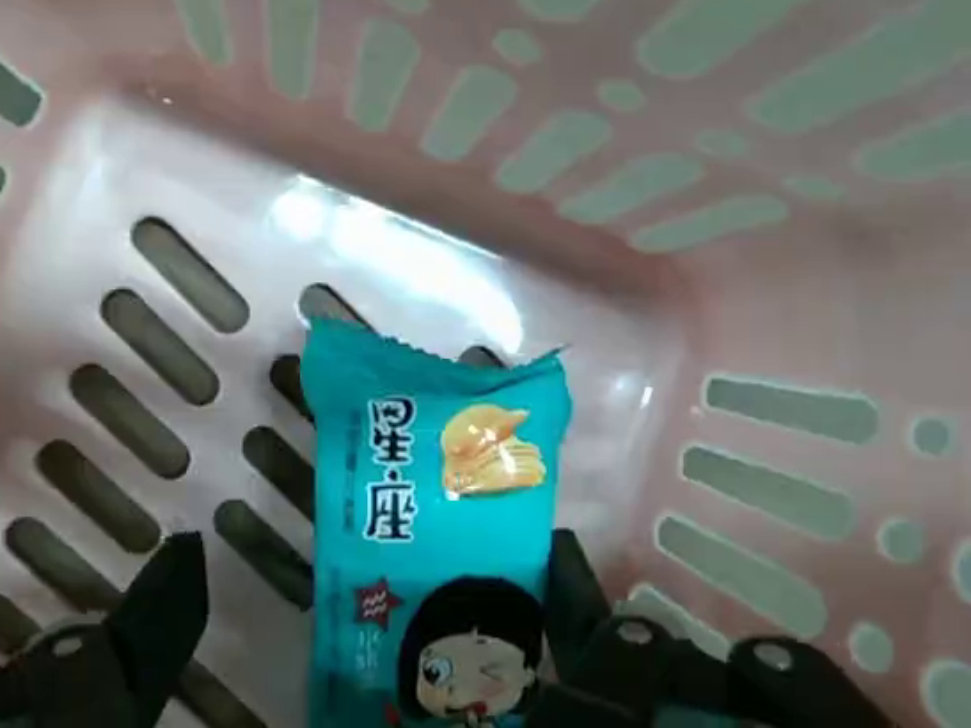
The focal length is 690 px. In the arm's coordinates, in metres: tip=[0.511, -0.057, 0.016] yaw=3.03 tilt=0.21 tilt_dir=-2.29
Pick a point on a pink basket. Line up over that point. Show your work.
Pink basket: pixel (771, 283)
Going straight down, the gripper lands at: (378, 545)
Error right in the picture ~ 0.072 m
Error up in the picture ~ 0.056 m
Picture right, in the arm's axes = (cos(yaw), sin(yaw)) = (cos(3.03), sin(3.03)) = (-0.994, 0.111)
Picture up, in the arm's axes = (-sin(yaw), cos(yaw)) = (-0.111, -0.994)
Move = error right * picture right + error up * picture up = 0.072 * (-0.994, 0.111) + 0.056 * (-0.111, -0.994) = (-0.078, -0.048) m
Goal = tip + move = (0.511, -0.057) + (-0.078, -0.048) = (0.433, -0.105) m
Length of the move = sqrt((-0.078)**2 + (-0.048)**2) = 0.092 m
Lined up to begin with (within 0.02 m)? 0.092 >= 0.02, so no
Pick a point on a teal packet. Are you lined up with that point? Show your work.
Teal packet: pixel (434, 533)
Going straight down, the gripper lands at: (378, 545)
Error right in the picture ~ 0.008 m
Error up in the picture ~ 0.013 m
Picture right, in the arm's axes = (cos(yaw), sin(yaw)) = (cos(3.03), sin(3.03)) = (-0.994, 0.111)
Picture up, in the arm's axes = (-sin(yaw), cos(yaw)) = (-0.111, -0.994)
Move = error right * picture right + error up * picture up = 0.008 * (-0.994, 0.111) + 0.013 * (-0.111, -0.994) = (-0.009, -0.012) m
Goal = tip + move = (0.511, -0.057) + (-0.009, -0.012) = (0.502, -0.069) m
Length of the move = sqrt((-0.009)**2 + (-0.012)**2) = 0.015 m
Lined up (within 0.02 m)? 0.015 < 0.02, so yes
